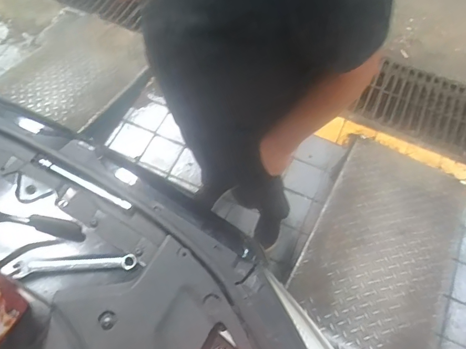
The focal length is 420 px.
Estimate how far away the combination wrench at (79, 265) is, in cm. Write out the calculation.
Edges: (3, 271), (137, 261)
True size parallel to the image plane ≈ 22.9 cm
Size in the image = sqrt((137 - 3)^2 + (271 - 261)^2) = 134 px
Depth = focal length * true size / size in the image = 420 * 22.9 / 134 = 71.8 cm
